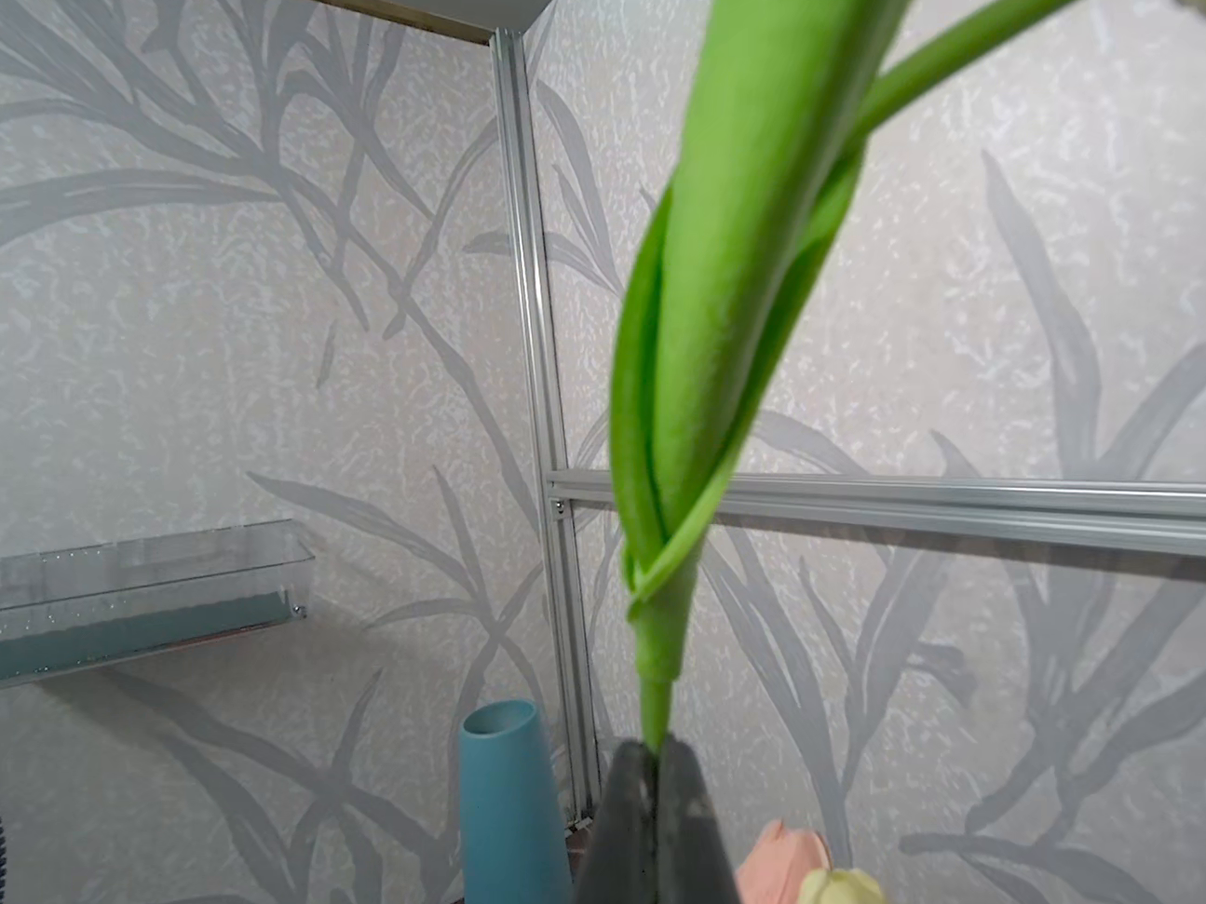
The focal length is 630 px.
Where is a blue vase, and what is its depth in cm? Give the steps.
Position in the image: (516, 862)
Edge pixels: (461, 836), (564, 830)
Apparent span = sqrt((564 - 461)^2 + (836 - 830)^2) = 103 px
Real span: about 8.8 cm
Distance from the camera = focal length * real span / apparent span = 630 * 8.8 / 103 = 53.8 cm
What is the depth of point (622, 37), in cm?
67.0
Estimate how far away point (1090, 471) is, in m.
0.367
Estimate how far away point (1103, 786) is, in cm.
37.5
